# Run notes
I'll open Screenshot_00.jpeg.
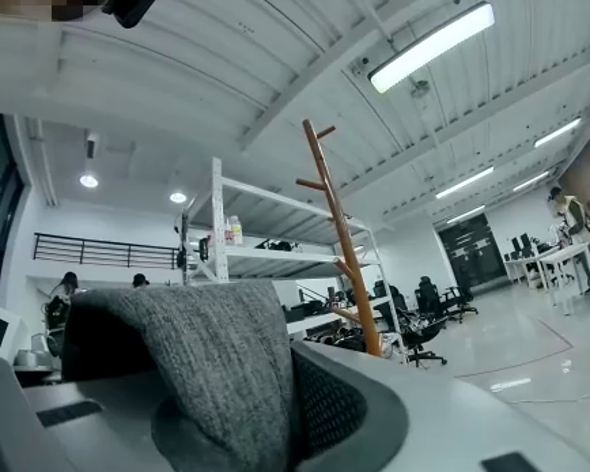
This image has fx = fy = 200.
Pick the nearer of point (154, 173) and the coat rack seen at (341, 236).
the coat rack seen at (341, 236)
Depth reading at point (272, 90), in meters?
1.63m
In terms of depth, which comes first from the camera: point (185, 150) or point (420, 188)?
point (185, 150)
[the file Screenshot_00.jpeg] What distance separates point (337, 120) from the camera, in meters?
2.10m
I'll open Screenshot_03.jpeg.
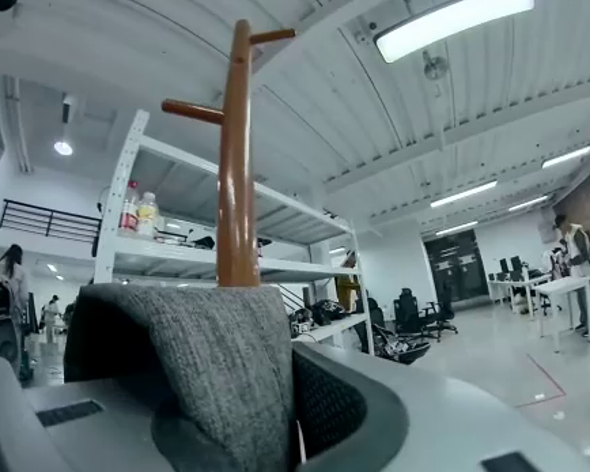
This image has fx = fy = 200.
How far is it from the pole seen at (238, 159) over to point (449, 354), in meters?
3.96m
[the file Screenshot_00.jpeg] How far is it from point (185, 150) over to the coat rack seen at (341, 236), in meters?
2.21m
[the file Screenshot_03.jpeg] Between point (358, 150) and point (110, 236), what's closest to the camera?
point (110, 236)
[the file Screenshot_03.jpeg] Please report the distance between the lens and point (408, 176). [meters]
3.02m
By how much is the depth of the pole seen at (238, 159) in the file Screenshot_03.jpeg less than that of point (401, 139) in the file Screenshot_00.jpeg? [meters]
2.38m
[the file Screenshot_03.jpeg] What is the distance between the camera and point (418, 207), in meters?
3.82m
